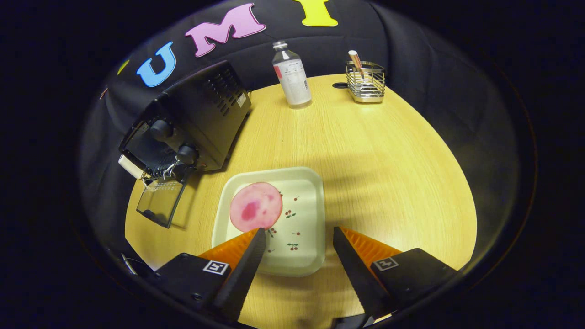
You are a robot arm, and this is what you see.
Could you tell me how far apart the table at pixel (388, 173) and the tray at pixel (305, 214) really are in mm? 129
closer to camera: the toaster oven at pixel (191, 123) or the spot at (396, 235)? spot at (396, 235)
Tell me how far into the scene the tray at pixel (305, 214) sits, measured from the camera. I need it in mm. 176
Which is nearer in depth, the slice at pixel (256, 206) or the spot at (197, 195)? slice at pixel (256, 206)
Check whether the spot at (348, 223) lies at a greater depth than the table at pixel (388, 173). Nope.
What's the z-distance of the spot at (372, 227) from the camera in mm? 142
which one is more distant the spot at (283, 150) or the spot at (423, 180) spot at (283, 150)
